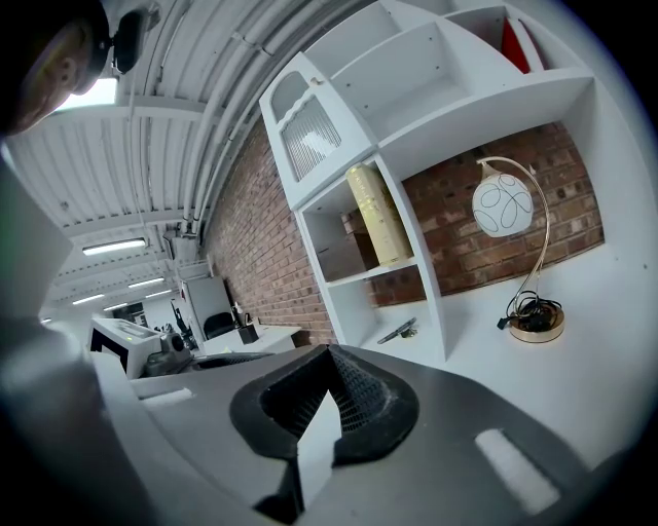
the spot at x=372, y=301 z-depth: 27.6 inches
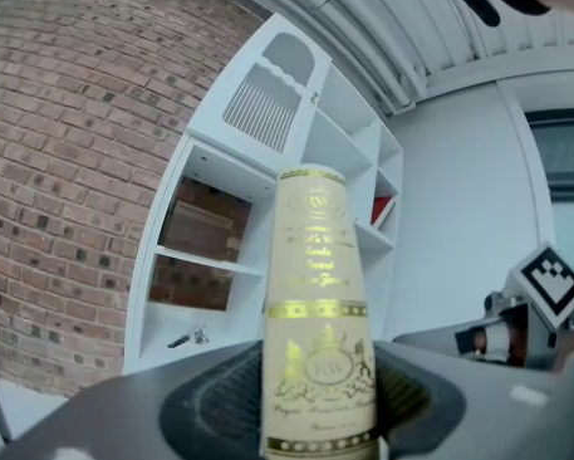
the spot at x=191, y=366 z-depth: 2.6 inches
